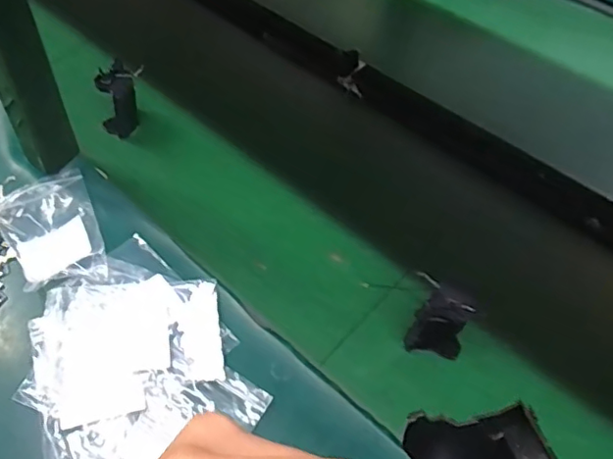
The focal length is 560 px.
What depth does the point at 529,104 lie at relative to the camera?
0.835 meters

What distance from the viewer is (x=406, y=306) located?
0.528 metres

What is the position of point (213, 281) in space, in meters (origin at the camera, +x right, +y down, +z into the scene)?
(-0.087, 0.049, 0.509)

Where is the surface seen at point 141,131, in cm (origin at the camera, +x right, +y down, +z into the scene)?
(-19.1, -11.2, 63.1)

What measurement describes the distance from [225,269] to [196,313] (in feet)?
0.203

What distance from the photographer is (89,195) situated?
1.794ft

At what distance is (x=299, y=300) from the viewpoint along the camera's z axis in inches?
20.53

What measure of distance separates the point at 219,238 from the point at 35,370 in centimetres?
21.2

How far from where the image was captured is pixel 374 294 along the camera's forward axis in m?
0.528

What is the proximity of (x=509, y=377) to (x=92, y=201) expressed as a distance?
411mm

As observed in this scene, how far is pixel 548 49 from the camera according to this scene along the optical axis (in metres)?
0.807

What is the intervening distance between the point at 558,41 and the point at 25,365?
758 mm

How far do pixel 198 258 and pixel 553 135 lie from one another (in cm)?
53.9

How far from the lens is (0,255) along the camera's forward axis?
1.639 feet

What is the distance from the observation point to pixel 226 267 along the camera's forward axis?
0.535 meters

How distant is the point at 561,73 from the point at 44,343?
0.713 metres

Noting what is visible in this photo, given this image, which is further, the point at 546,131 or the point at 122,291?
the point at 546,131

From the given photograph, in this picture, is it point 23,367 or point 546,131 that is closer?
point 23,367

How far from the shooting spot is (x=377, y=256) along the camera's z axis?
1.843ft

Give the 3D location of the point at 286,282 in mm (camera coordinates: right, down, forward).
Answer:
(-21, 51, 531)
